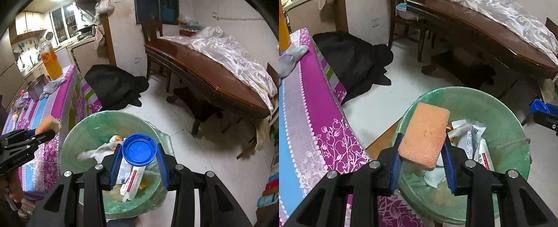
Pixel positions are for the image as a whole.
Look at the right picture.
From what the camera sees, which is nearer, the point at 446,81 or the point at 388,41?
the point at 446,81

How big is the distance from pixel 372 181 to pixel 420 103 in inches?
2.87

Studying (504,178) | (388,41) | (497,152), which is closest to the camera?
(504,178)

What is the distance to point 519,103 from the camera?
1271mm

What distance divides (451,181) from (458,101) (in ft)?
0.789

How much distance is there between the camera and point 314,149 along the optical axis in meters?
0.172

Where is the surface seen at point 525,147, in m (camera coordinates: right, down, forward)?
(0.207, 0.071, 0.215)

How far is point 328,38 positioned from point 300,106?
50.01 inches

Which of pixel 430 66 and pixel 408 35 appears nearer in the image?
pixel 430 66

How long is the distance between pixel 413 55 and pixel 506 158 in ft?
4.790

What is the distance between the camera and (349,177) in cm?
7.1

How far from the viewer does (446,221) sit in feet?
0.490

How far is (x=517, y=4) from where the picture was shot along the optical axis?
800 mm

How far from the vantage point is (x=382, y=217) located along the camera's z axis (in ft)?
0.472

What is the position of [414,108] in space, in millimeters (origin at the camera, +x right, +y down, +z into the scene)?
(-7, -8, 233)

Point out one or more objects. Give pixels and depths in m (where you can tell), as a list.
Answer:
- green bag (496, 112): 0.276 m
- brown wooden table (479, 25): 0.455 m
- black cloth (356, 61): 1.092 m
- grey rag (284, 65)
- orange sponge (425, 134): 0.103 m

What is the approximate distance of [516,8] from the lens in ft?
2.614

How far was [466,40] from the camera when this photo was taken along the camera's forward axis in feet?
1.672
